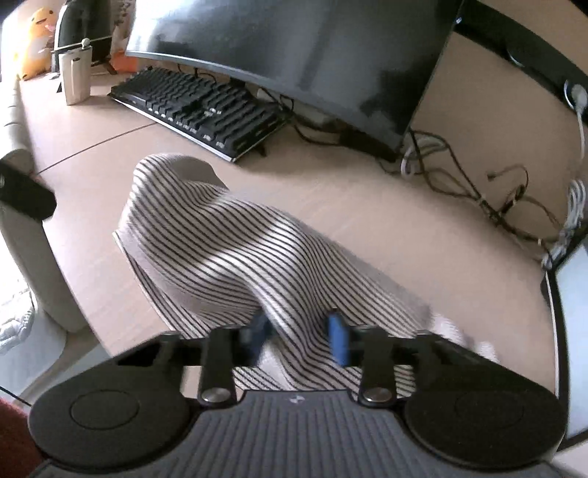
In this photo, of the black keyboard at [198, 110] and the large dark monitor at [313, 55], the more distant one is the black keyboard.
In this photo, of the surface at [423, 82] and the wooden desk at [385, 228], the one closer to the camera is the surface at [423, 82].
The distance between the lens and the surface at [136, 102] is 40.1 cm.
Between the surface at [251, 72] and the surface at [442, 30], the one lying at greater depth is the surface at [251, 72].
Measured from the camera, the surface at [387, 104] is 28.1 cm away.
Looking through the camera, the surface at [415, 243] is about 34.8 cm away.
